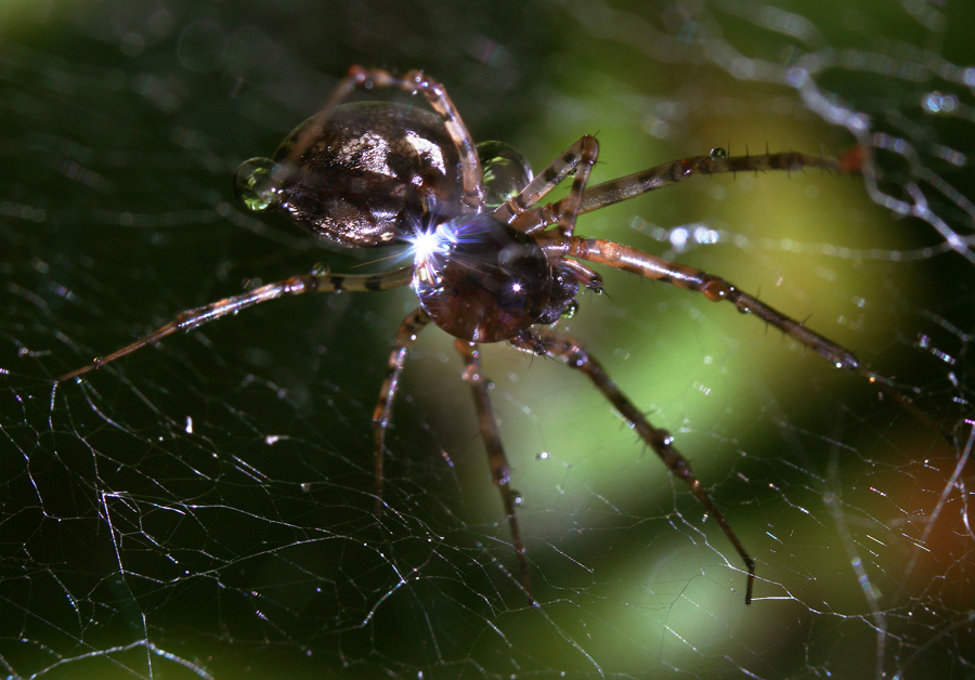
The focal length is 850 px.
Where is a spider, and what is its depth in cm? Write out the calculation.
Position in the image: (480, 249)
Opposite edges: (239, 171), (889, 386)
Span in the image = sqrt((889 - 239)**2 + (386 - 171)**2) = 685 px
Physical span ~ 1.2 cm
Distance from the camera = focal length * physical span / span in the image = 850 * 1.2 / 685 = 1.5 cm
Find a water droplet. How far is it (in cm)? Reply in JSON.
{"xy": [503, 171], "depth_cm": 1.6}
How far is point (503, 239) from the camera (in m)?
0.015
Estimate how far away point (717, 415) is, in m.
0.017
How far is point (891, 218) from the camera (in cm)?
2.2
